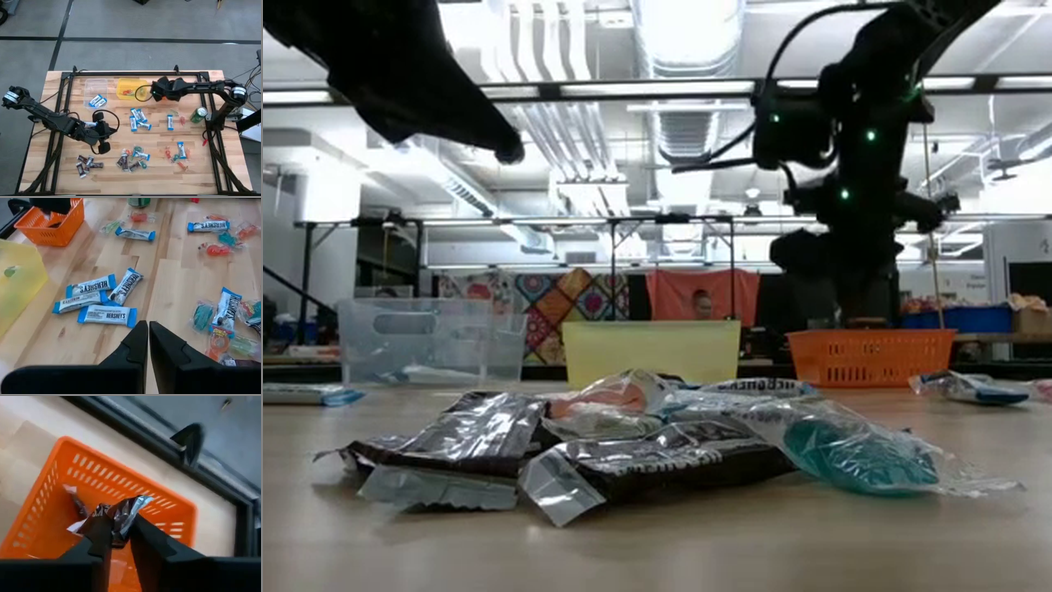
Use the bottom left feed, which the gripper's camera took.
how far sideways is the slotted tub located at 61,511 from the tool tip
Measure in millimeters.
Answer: left by 59mm
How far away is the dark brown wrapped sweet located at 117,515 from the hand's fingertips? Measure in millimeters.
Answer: about 11mm
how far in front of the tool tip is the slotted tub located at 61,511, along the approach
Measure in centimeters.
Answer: about 6.9cm
